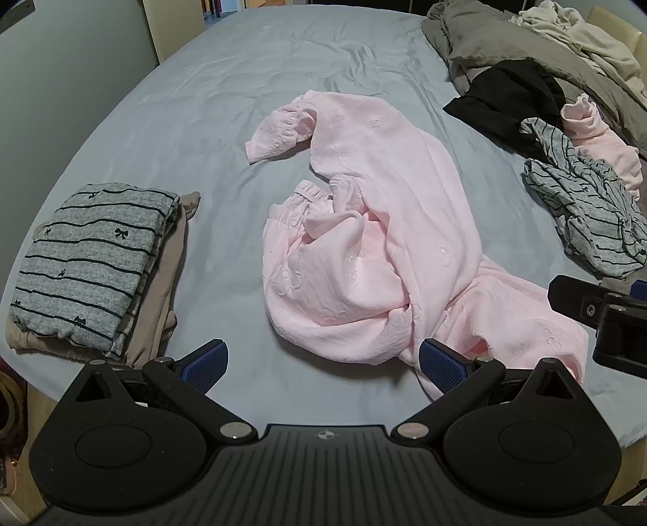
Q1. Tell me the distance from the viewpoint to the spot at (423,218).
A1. 31.4 cm

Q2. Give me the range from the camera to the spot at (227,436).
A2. 6.0 cm

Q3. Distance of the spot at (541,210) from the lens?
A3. 42.0 cm

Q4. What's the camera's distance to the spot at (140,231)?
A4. 30.7 cm

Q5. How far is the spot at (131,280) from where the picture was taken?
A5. 28.4 cm

